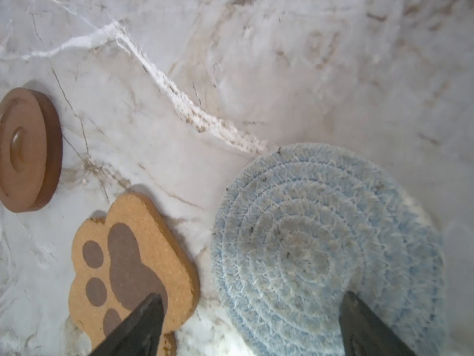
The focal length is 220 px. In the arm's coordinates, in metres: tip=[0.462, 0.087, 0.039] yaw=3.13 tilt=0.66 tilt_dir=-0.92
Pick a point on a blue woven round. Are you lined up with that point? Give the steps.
Blue woven round: pixel (320, 230)
Going straight down, the gripper lands at: (269, 286)
Error right in the picture ≈ 0.026 m
Error up in the picture ≈ 0.028 m
Picture right, in the arm's axes = (cos(yaw), sin(yaw)) = (cos(3.13), sin(3.13)) = (-1.000, 0.012)
Picture up, in the arm's axes = (-sin(yaw), cos(yaw)) = (-0.012, -1.000)
Move = error right × picture right + error up × picture up = 0.026 × (-1.000, 0.012) + 0.028 × (-0.012, -1.000) = (-0.026, -0.028) m
Goal = tip + move = (0.462, 0.087) + (-0.026, -0.028) = (0.436, 0.059) m
Length of the move = √((-0.026)² + (-0.028)²) = 0.038 m
Lined up (within 0.02 m)? 0.038 ≥ 0.02, so no
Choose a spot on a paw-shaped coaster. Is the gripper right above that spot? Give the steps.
Paw-shaped coaster: pixel (130, 260)
Going straight down, the gripper lands at: (269, 286)
Error right in the picture ≈ -0.098 m
Error up in the picture ≈ 0.000 m
Picture right, in the arm's axes = (cos(yaw), sin(yaw)) = (cos(3.13), sin(3.13)) = (-1.000, 0.012)
Picture up, in the arm's axes = (-sin(yaw), cos(yaw)) = (-0.012, -1.000)
Move = error right × picture right + error up × picture up = -0.098 × (-1.000, 0.012) + 0.000 × (-0.012, -1.000) = (0.098, -0.001) m
Goal = tip + move = (0.462, 0.087) + (0.098, -0.001) = (0.560, 0.086) m
Length of the move = √(0.098² + (-0.001)²) = 0.098 m
Lined up (within 0.02 m)? 0.098 ≥ 0.02, so no
